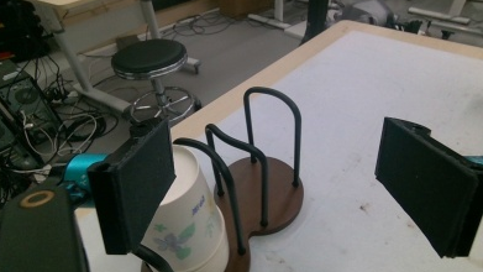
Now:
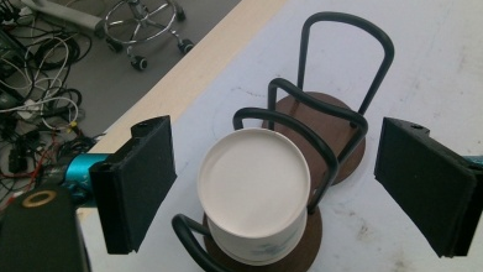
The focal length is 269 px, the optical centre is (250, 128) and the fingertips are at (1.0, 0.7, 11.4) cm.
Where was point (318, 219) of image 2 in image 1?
[246, 260]
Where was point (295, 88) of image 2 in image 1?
[222, 134]
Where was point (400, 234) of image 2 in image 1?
out of view
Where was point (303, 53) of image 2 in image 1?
[248, 120]
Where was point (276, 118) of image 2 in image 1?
[202, 149]
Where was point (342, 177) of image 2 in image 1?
[277, 227]
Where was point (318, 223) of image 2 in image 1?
[246, 263]
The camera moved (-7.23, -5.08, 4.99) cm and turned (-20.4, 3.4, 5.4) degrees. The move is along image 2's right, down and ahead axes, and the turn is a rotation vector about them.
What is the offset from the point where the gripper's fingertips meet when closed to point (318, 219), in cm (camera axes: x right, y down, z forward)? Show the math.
In image 1: (246, 260)
Lens distortion: small
With the camera's turn undone = (246, 260) rotated by (20.4, -3.4, -5.4) degrees = (238, 156)
Shift in x = 238 − 318 = -80 px
Pixels from centre = 238 − 250 = -12 px
Depth = (focal length × move right − pixels from centre × move ahead) / shift = (269 × (-7.23) − (-12) × 4.99) / (-80) = (-1944.87 − (-59.88)) / (-80) = -1884.99 / (-80) = 23.6 cm
Right of the camera = (x − centre x) × depth / focal length = (318 − 250) × 23.6 / 269 = 6.0 cm
Down from the camera = (y − centre y) × depth / focal length = (219 − 128) × 23.6 / 269 = 8.0 cm
From the fingertips = (right, down, depth) − fingertips = (6.0, 8.0, 23.6) − (1.0, 0.7, 11.4) = (5.0, 7.3, 12.2) cm
Would the fingertips close on that exact spot? no
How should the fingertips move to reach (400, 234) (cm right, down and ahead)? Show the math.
In image 1: out of view, so can't triangulate
Depth by eye ≈ 23.9 cm
Right of the camera ≈ 13.5 cm
Down from the camera ≈ 9.5 cm
From the fingertips = (right, down, depth) − fingertips = (13.5, 9.5, 23.9) − (1.0, 0.7, 11.4) = (12.5, 8.8, 12.5) cm
Would the fingertips close on that exact spot? no
